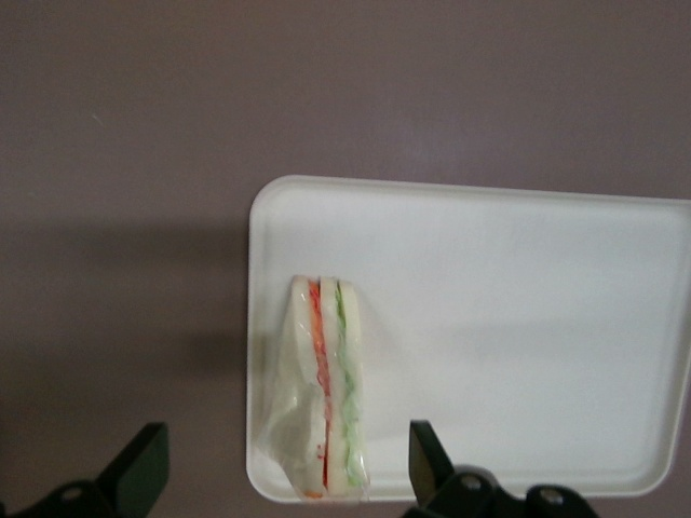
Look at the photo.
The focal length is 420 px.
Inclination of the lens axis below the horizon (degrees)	81
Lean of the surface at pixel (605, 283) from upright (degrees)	90
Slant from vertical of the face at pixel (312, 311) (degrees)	89
